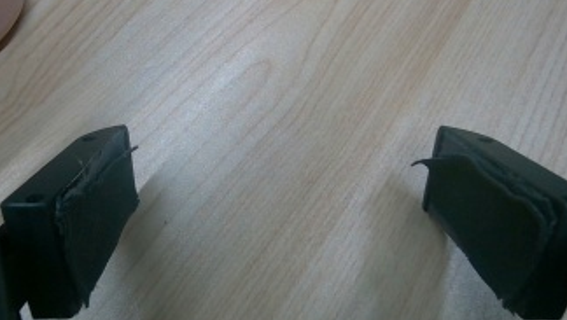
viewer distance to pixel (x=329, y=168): 4.3 inches
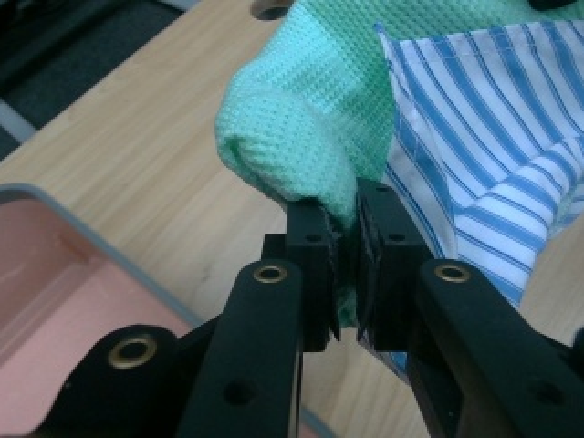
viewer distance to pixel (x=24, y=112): 57.4 inches
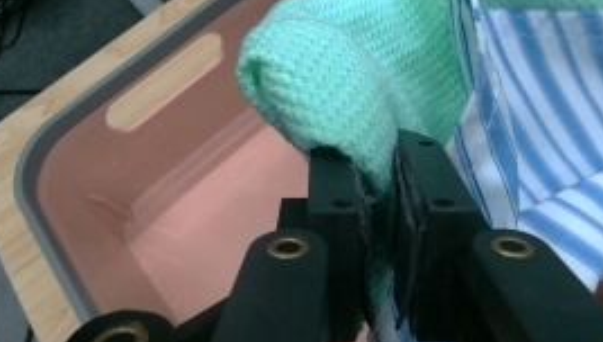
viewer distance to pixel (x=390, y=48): 5.0 inches
